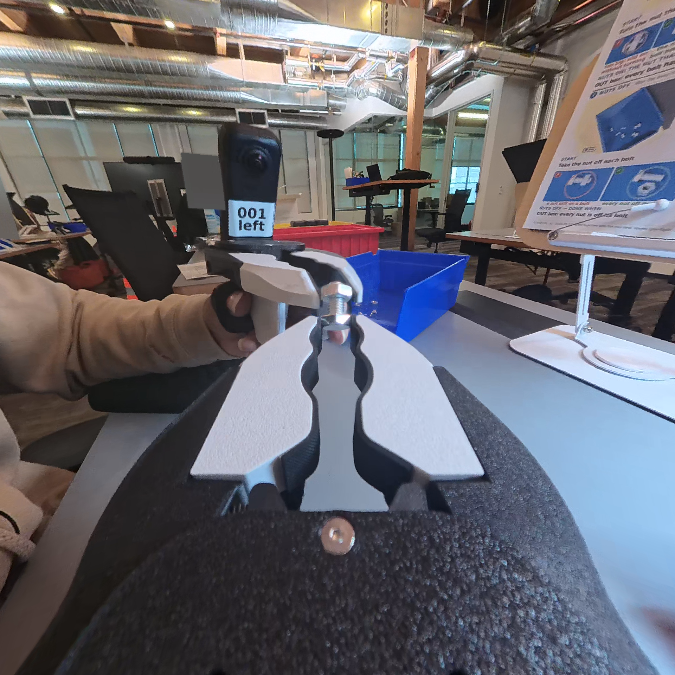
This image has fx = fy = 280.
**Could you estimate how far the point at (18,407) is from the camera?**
approx. 1560 mm

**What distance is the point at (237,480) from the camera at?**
approx. 62 mm

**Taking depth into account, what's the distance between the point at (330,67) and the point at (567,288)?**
approx. 4726 mm

